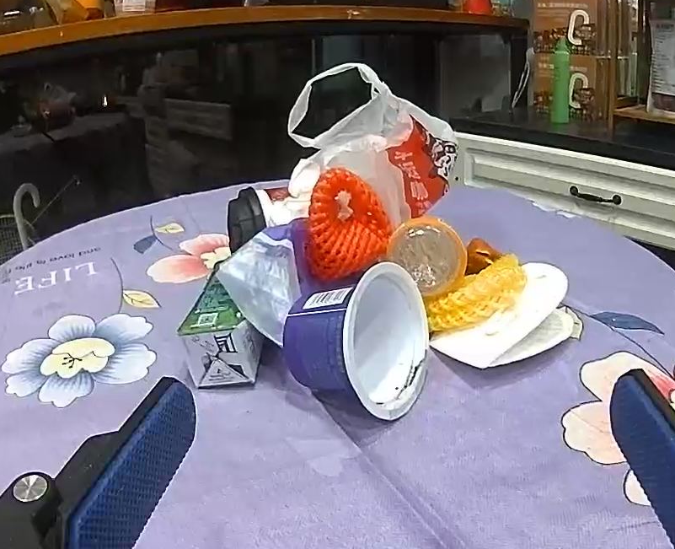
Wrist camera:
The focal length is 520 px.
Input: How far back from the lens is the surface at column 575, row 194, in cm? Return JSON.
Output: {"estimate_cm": 92.7}
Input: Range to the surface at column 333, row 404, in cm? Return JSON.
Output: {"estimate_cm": 32.0}
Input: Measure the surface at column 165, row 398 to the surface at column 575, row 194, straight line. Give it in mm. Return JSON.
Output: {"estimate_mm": 975}
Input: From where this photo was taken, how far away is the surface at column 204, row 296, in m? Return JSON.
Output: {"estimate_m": 0.361}
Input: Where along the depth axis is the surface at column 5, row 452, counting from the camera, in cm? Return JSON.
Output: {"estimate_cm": 27.3}
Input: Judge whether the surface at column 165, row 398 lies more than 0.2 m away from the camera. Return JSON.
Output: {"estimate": false}
